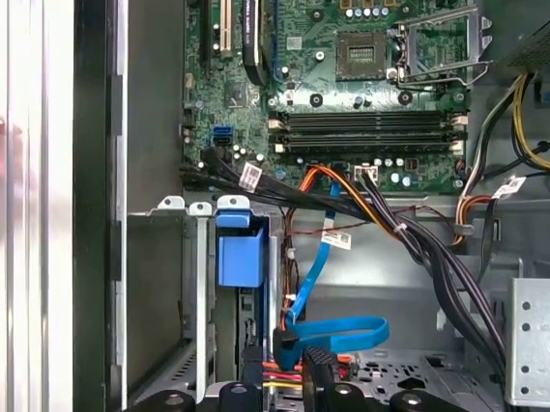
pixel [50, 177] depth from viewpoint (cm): 39
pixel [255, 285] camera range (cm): 20
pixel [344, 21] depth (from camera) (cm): 34
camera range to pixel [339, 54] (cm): 34
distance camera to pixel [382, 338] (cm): 19
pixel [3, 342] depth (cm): 39
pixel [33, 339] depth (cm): 38
